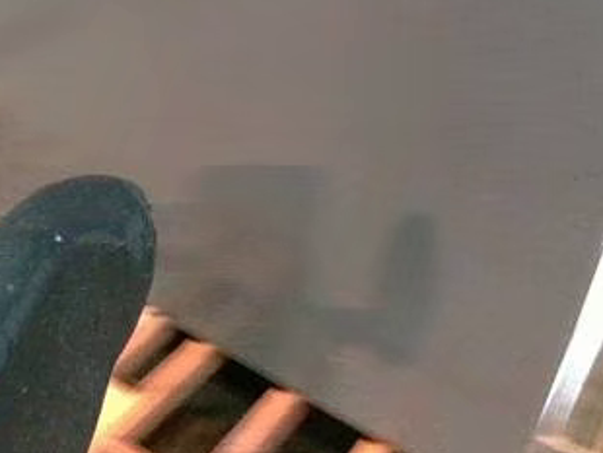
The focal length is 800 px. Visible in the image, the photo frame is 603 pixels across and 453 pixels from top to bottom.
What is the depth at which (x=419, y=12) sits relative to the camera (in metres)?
0.233

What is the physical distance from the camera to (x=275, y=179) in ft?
1.005

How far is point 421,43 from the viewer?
23.8cm

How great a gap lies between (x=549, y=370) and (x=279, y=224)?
0.114 m

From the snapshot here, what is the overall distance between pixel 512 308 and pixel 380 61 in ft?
0.310

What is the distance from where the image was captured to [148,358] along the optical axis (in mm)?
384

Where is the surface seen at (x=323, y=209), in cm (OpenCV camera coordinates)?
(0.8, -0.7, 29.9)

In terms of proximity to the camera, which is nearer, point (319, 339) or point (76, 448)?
point (76, 448)

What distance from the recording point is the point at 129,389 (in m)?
0.365

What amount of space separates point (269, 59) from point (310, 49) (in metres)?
0.019

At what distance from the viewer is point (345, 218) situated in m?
0.295

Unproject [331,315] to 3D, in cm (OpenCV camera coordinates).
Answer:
(1.2, 3.5, 32.8)

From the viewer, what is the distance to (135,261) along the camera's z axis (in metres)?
0.094

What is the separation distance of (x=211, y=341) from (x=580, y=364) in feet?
0.561

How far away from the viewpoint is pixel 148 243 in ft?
0.326

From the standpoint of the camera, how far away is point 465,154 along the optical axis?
0.249 metres

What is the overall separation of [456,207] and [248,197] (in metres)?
0.093

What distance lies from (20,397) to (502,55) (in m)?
0.188

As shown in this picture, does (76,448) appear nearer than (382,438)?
Yes

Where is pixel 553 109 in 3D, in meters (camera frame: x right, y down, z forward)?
(0.072, -0.033, 0.224)
